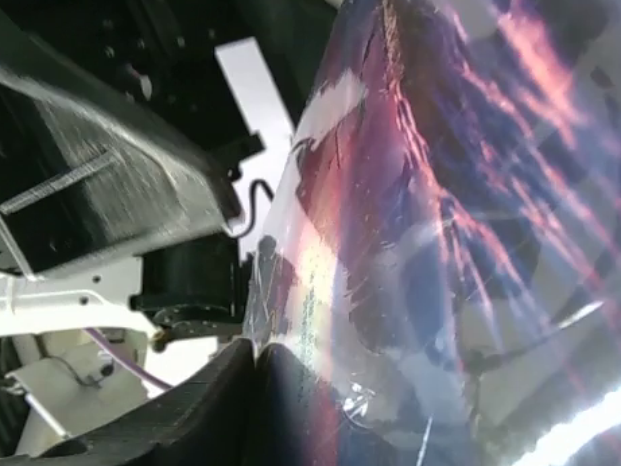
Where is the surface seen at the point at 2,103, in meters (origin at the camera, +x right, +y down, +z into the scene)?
(-0.086, -0.036, 0.151)

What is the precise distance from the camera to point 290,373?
93 millimetres

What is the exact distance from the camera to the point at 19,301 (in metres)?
0.43

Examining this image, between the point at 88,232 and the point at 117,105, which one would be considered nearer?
the point at 117,105

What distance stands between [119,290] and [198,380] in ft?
1.19

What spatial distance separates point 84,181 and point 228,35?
0.344 ft

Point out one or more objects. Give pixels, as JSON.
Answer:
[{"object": "glossy cover", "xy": [443, 187]}]

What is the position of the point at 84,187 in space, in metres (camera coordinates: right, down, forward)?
(-0.059, -0.012, 0.140)

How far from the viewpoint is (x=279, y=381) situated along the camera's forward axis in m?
0.10

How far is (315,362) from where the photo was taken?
8.8 centimetres

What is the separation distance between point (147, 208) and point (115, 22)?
11.0 cm

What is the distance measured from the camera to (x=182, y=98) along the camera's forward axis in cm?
22.2

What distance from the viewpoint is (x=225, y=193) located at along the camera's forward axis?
0.12 metres

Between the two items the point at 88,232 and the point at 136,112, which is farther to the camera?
the point at 88,232

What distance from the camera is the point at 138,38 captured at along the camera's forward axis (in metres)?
0.20

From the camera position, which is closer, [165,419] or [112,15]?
[165,419]

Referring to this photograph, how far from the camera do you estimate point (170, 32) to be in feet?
0.67
